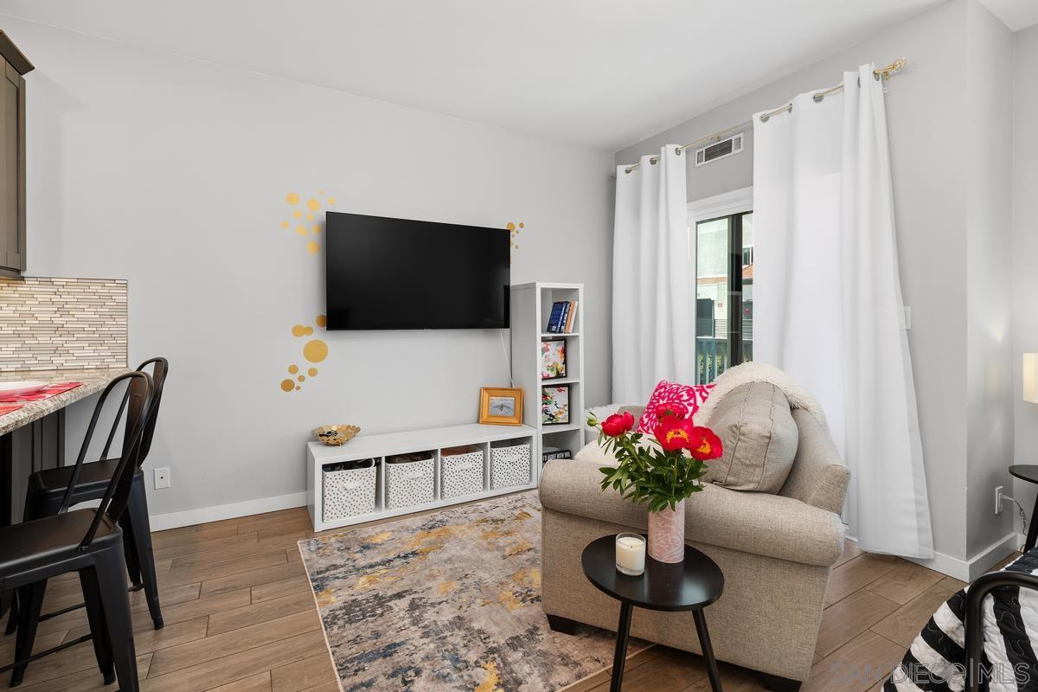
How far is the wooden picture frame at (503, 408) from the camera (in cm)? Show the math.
Opposite edges: (478, 406), (523, 406)
True size: about 32.2 cm
Size in pixels = 523 - 478 = 45 px
Focal length: about 510 px
Distance = focal length * true size / size in pixels = 510 * 32.2 / 45 = 364.9 cm
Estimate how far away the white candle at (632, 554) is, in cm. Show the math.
Opposite edges: (631, 532), (631, 576)
True size: about 12.0 cm
Size in pixels = 576 - 532 = 44 px
Distance = focal length * true size / size in pixels = 510 * 12.0 / 44 = 139.1 cm
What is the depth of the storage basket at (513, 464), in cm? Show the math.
Opposite edges: (510, 440), (510, 487)
True size: about 31.7 cm
Size in pixels = 487 - 440 = 47 px
Distance = focal length * true size / size in pixels = 510 * 31.7 / 47 = 344.0 cm
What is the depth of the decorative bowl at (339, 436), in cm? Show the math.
Opposite edges: (313, 434), (360, 431)
True size: about 28.1 cm
Size in pixels = sqrt((360 - 313)^2 + (434 - 431)^2) = 47 px
Distance = focal length * true size / size in pixels = 510 * 28.1 / 47 = 304.9 cm
